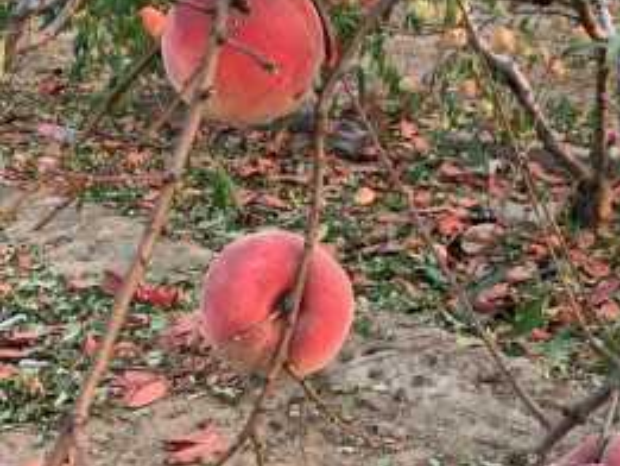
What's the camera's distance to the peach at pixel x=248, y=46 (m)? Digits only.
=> 0.937
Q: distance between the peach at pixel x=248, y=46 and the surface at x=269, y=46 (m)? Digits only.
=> 0.012
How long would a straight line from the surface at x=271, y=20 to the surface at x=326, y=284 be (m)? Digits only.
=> 0.167
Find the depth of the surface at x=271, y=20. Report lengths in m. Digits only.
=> 0.937
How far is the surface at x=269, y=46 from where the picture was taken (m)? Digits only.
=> 0.944
